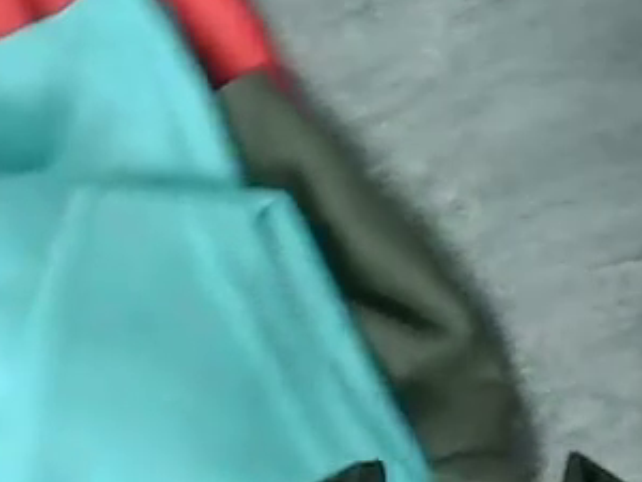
> If I'm looking through this camera, how far away is the dark shirt near 403,326? No need to be exact.
About 25cm from the camera.
> If I'm looking through this camera, how far away is pixel 210,363? No need to be exact.
About 22cm from the camera.
> If I'm looking through this camera, how far away is the teal shirt near 20,369? No need to be exact.
About 22cm from the camera.
